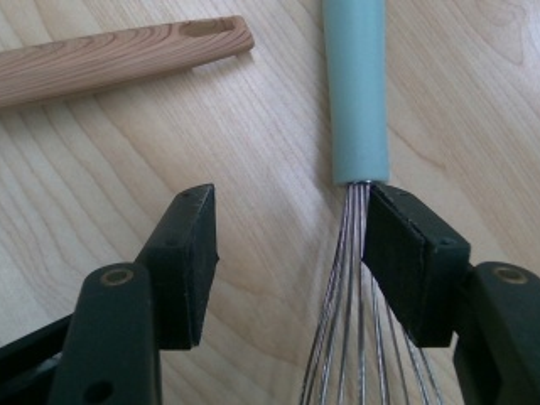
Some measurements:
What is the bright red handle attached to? The handle isn't bright red; it's light blue-green, and it's attached to metal wires.
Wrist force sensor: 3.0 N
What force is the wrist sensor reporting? The wrist sensor is reporting 3.0 N.
Give the depth of the spot at (135, 151) relative to the camera. 0.157 meters.
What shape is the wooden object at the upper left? Long and thin, like a rod
Please tell me the depth of the spot at (250, 333) as seen from the camera. 0.161 meters.
closer one? the whisk near (356, 108) / the spot at (326, 144) The whisk near (356, 108).
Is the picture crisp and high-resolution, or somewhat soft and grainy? The picture is somewhat soft and grainy.
Could you estimate how much farther the spot at (122, 245) is from the camera than the spot at (9, 367)? 0.096 meters.
